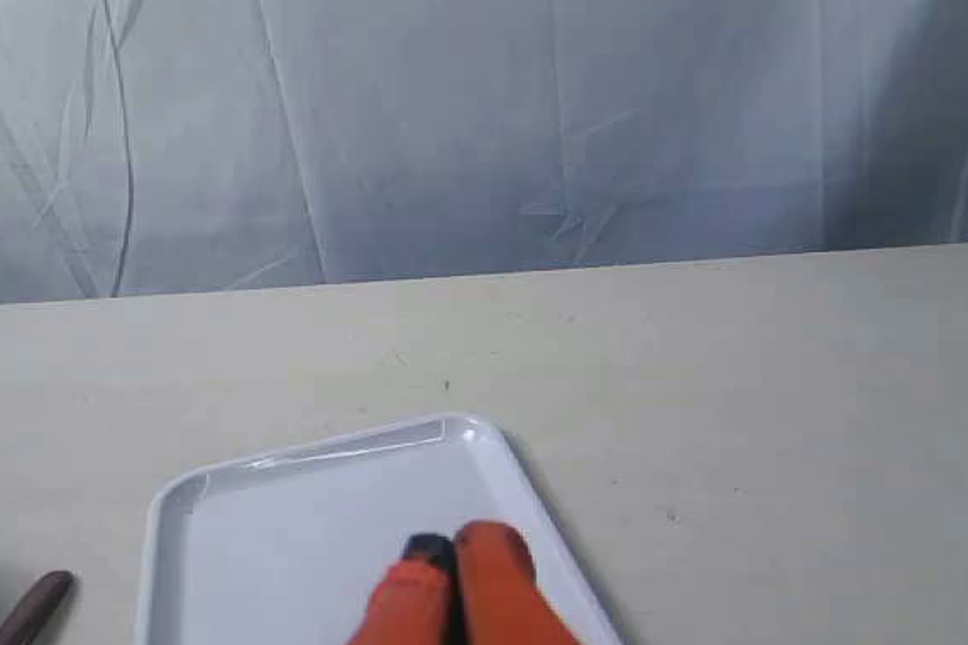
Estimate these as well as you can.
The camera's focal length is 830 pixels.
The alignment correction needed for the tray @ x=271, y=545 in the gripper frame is 8.9 centimetres to the left and 16.2 centimetres down.
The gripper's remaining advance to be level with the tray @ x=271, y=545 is 27.3 centimetres.
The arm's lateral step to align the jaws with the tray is 8.9 centimetres to the left.
